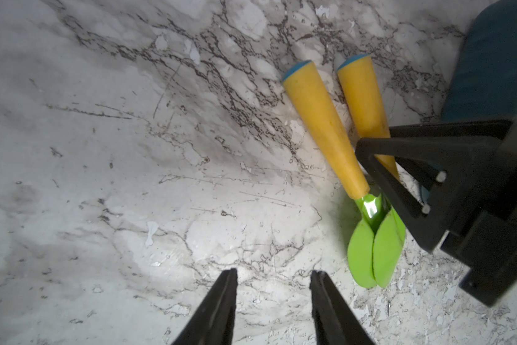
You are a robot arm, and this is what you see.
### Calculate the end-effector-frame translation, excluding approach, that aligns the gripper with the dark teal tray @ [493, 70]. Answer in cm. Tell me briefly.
Just 19.4 cm to the right and 7.4 cm up.

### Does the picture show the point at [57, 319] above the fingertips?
No.

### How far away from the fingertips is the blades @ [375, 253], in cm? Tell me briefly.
Looks like 11.8 cm.

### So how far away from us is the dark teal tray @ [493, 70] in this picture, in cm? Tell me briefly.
About 18.2 cm.

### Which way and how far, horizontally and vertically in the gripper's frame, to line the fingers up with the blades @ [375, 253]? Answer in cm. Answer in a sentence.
In the gripper's own frame, pointing the fingers straight at the blades @ [375, 253] calls for a shift of 8.5 cm to the right and 5.3 cm down.

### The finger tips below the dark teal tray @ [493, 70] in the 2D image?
Yes.

